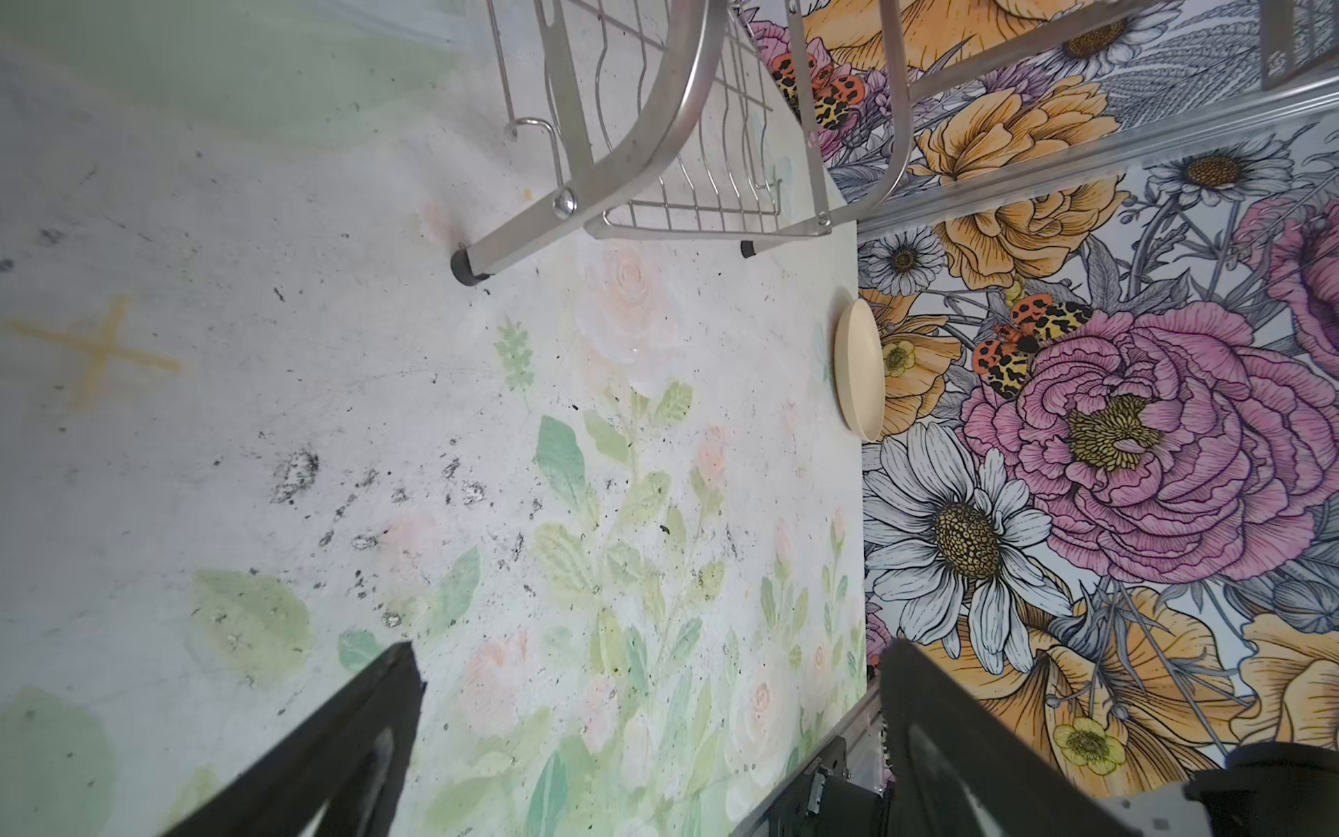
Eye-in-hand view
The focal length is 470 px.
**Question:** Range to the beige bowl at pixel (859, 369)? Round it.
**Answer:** about 71 cm

